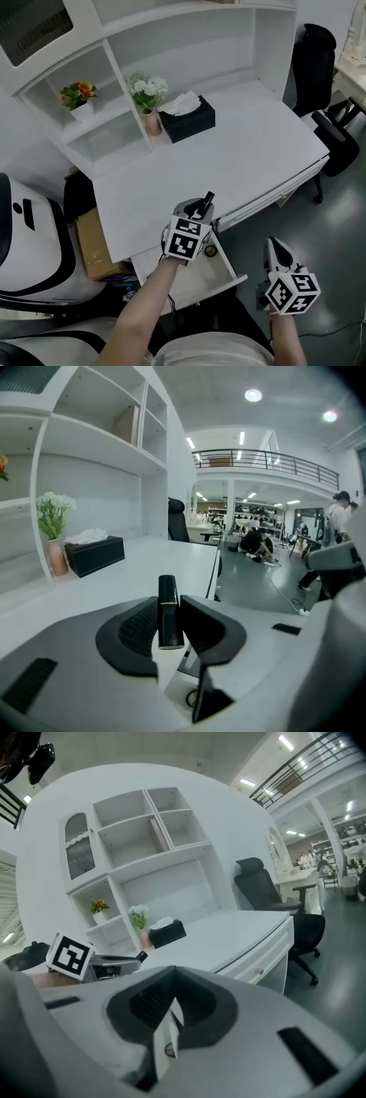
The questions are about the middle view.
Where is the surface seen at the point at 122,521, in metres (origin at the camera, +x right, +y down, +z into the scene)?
(-0.402, -0.187, 0.641)

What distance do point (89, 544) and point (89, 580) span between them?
0.406ft

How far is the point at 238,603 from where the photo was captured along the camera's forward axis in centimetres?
117.0

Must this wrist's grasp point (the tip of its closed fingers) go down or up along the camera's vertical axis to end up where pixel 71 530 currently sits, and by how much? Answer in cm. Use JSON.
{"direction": "up", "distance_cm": 13.6}

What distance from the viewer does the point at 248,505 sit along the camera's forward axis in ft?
13.325

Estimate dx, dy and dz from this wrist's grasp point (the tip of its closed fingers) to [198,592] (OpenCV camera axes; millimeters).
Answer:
(50, 61, 160)

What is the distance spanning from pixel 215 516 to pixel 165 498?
3883 mm

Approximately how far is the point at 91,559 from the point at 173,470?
131.4 cm

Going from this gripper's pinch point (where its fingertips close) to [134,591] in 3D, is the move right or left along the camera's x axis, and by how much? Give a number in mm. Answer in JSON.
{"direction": "left", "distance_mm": 116}

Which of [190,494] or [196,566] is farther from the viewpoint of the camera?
[190,494]

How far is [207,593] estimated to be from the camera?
288 millimetres

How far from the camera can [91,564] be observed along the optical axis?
0.286 meters

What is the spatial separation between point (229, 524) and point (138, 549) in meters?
4.081

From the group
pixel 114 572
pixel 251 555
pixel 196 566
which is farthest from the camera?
pixel 251 555

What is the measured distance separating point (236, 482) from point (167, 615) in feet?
16.372

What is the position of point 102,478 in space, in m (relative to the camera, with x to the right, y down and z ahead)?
(-0.438, -0.399, 0.434)

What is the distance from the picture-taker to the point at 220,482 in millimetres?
3860

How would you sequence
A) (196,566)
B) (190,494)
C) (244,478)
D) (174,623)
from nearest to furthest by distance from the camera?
1. (174,623)
2. (196,566)
3. (190,494)
4. (244,478)

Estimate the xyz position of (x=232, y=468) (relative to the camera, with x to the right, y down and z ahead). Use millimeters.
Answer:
(1970, -3013, 3400)

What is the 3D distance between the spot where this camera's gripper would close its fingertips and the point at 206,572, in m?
0.276

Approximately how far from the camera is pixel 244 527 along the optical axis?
3.521 meters

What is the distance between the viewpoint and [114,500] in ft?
1.808

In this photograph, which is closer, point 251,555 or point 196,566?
point 196,566

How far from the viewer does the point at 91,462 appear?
1.114 feet

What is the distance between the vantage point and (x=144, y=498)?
747 mm

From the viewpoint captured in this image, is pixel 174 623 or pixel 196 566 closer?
pixel 174 623

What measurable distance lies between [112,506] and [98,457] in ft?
0.959
